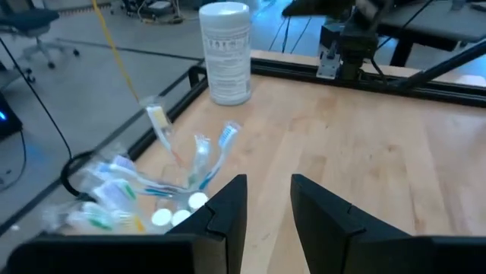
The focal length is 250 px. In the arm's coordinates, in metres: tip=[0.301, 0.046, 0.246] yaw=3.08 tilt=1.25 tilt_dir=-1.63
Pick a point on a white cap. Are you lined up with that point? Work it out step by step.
White cap: at (200, 196)
Spot straight below the gripper: below the picture
Offset right in the picture ≈ -0.066 m
Offset up in the picture ≈ 0.113 m
Picture right, in the arm's axes = (cos(yaw), sin(yaw)) = (cos(3.08), sin(3.08)) = (-0.998, 0.062)
Picture up, in the arm's axes = (-sin(yaw), cos(yaw)) = (-0.062, -0.998)
Move = offset right × picture right + offset up × picture up = -0.066 × (-0.998, 0.062) + 0.113 × (-0.062, -0.998) = (0.059, -0.117) m
New position = tip + move = (0.301, 0.046) + (0.059, -0.117) = (0.360, -0.071) m
Distance to move = √(0.059² + (-0.117)²) = 0.131 m
Lined up (within 0.02 m)? 0.131 ≥ 0.02, so no
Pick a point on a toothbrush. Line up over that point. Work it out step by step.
Toothbrush: at (228, 135)
Spot straight below the gripper: below the picture
Offset right in the picture ≈ -0.030 m
Offset up in the picture ≈ 0.140 m
Picture right, in the arm's axes = (cos(yaw), sin(yaw)) = (cos(3.08), sin(3.08)) = (-0.998, 0.062)
Picture up, in the arm's axes = (-sin(yaw), cos(yaw)) = (-0.062, -0.998)
Move = offset right × picture right + offset up × picture up = -0.030 × (-0.998, 0.062) + 0.140 × (-0.062, -0.998) = (0.021, -0.142) m
New position = tip + move = (0.301, 0.046) + (0.021, -0.142) = (0.322, -0.096) m
Distance to move = √(0.021² + (-0.142)²) = 0.144 m
Lined up before the move (within 0.02 m)? 0.144 ≥ 0.02, so no
